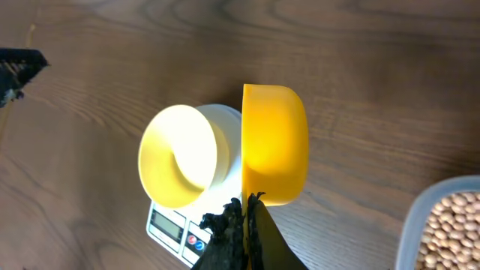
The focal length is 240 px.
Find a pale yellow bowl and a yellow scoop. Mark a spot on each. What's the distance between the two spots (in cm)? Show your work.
Pale yellow bowl: at (184, 147), depth ≈ 32.5 cm
Yellow scoop: at (274, 117), depth ≈ 10.9 cm
Gap in the image plane ≈ 9.1 cm
Depth gap = 32.5 - 10.9 = 21.6 cm
Total distance = √(gap in the image plane² + depth gap²) = √(9.1² + 21.6²) = 23.4 cm
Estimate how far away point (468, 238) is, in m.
0.172
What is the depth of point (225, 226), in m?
0.077
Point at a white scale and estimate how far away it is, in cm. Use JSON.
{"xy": [174, 229], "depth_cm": 34.3}
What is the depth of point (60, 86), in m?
0.611
